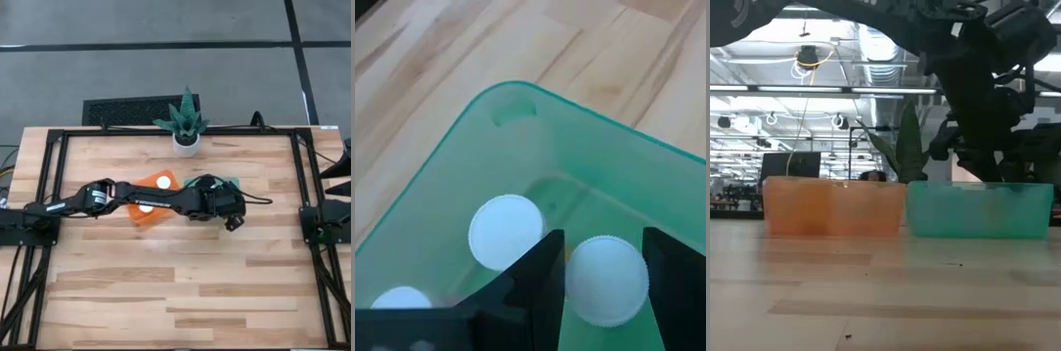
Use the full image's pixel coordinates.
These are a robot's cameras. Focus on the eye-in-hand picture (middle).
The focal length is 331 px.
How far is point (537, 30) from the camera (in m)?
0.23
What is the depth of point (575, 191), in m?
0.18
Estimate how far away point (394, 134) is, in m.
0.22
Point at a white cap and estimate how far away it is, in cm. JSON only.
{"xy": [602, 280], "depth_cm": 9.8}
